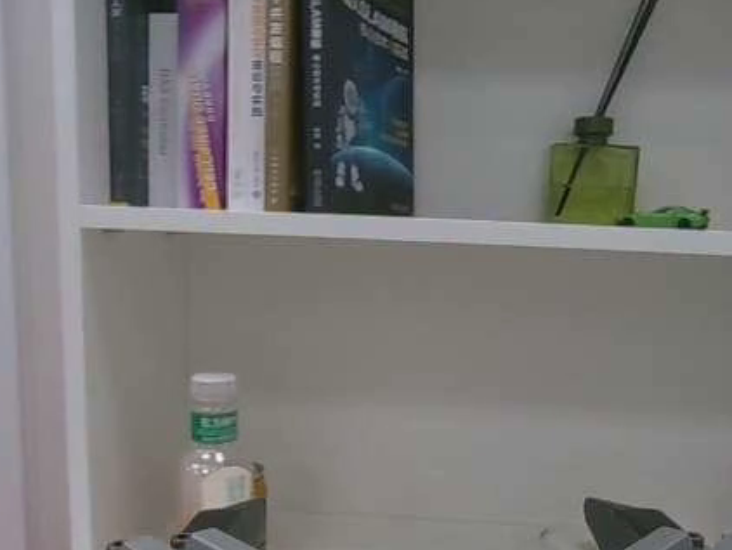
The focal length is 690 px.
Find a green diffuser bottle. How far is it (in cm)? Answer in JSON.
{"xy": [594, 172], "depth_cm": 70.3}
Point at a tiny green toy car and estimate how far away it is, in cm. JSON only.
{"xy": [698, 222], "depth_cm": 55.3}
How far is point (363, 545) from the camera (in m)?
0.74
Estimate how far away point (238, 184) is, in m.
0.59
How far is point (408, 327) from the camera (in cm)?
78.0
